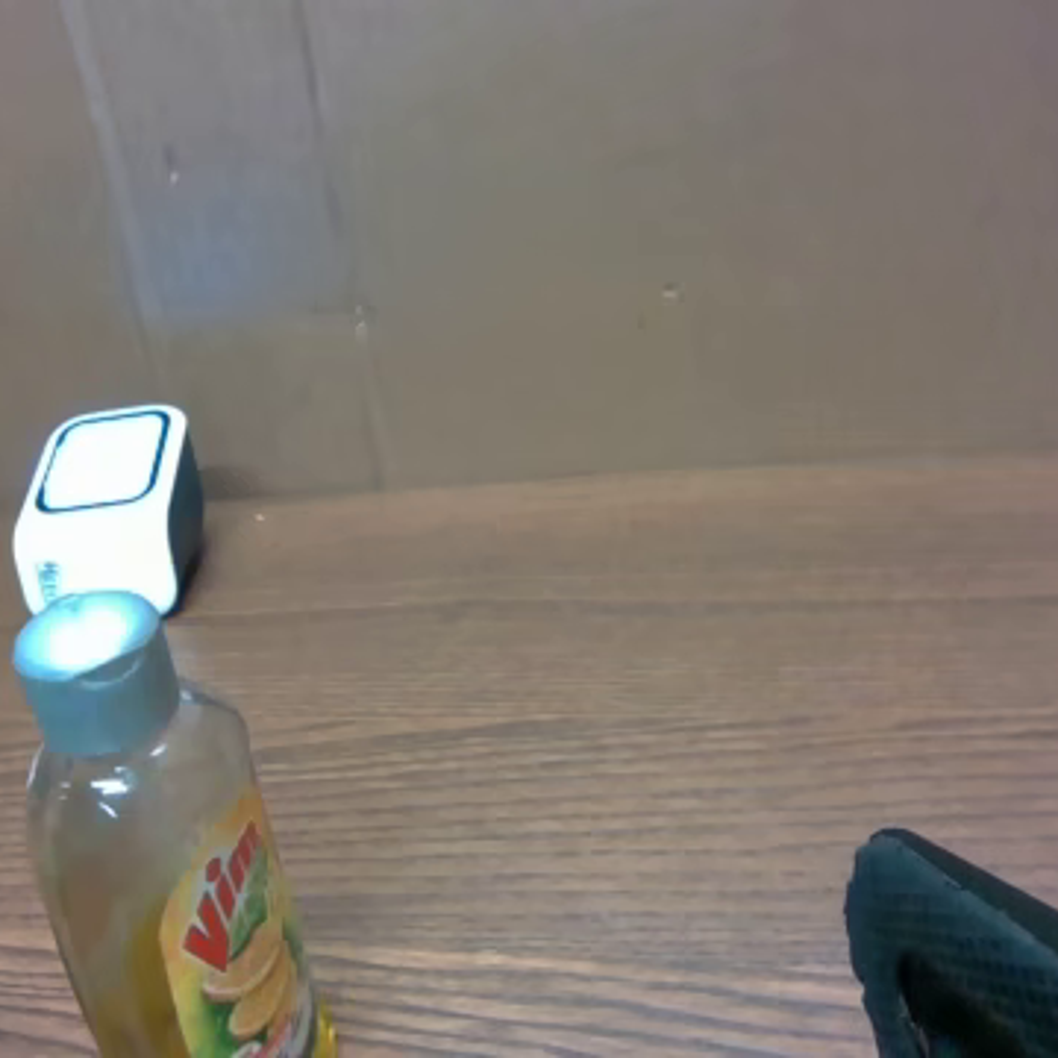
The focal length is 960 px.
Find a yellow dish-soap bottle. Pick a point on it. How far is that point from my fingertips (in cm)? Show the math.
Where the fingertips would meet: at (392, 875), depth ≈ 9.5 cm
Yellow dish-soap bottle: at (151, 833), depth ≈ 21.2 cm
Ahead = object depth - fingertip depth = 21.2 - 9.5 = 11.7 cm
Right of the fingertips ≈ -5.4 cm
Down from the fingertips ≈ 3.4 cm
Distance = √(ahead² + right² + down²) = √(11.7² + (-5.4)² + 3.4²) = 13.3 cm
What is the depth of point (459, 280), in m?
0.59
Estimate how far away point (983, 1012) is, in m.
0.07
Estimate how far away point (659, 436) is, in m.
0.61
